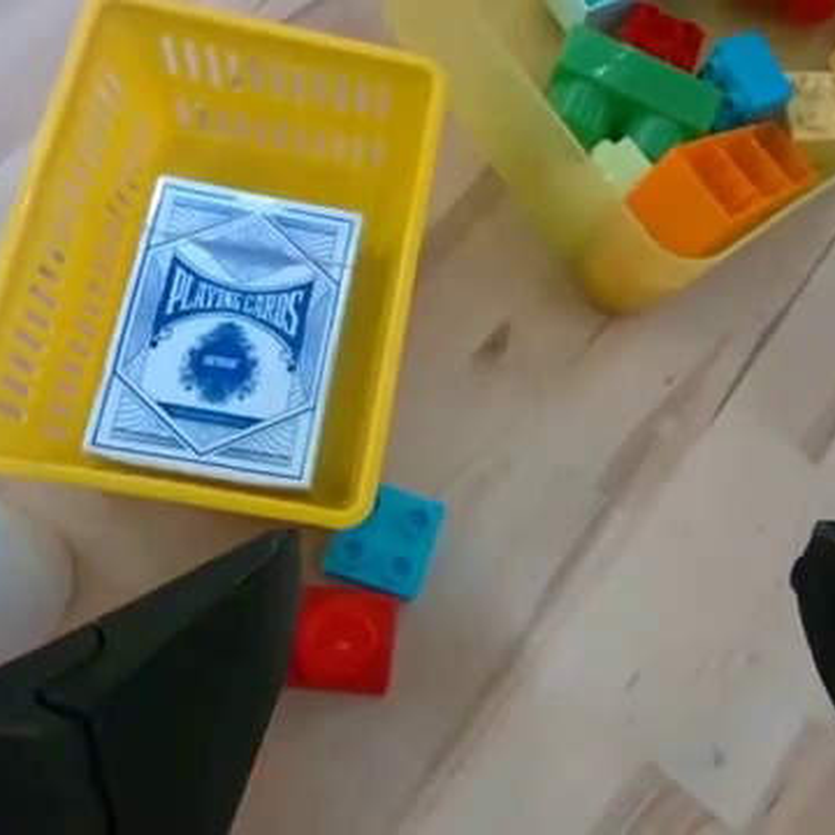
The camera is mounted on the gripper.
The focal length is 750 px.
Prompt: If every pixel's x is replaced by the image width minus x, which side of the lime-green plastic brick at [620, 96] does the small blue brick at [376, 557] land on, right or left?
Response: right

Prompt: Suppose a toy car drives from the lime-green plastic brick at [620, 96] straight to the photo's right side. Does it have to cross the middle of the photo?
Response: no

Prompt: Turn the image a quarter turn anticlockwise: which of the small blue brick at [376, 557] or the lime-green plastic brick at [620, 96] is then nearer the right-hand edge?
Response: the small blue brick

